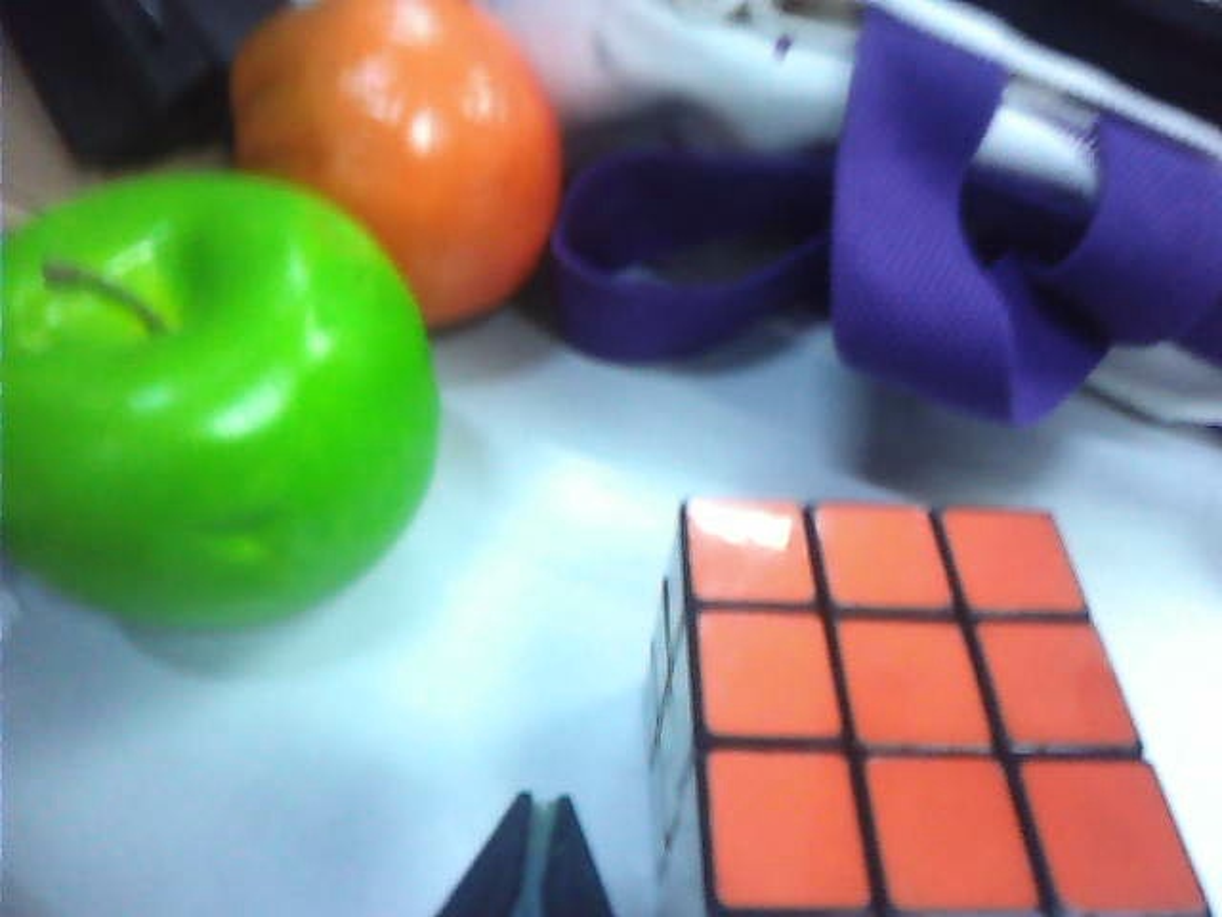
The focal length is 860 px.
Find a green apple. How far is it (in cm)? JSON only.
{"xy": [201, 392], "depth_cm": 13.7}
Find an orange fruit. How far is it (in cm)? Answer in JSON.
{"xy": [403, 155], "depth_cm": 18.7}
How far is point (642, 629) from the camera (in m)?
0.18
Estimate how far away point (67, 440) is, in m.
0.14
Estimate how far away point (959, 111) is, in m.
0.18
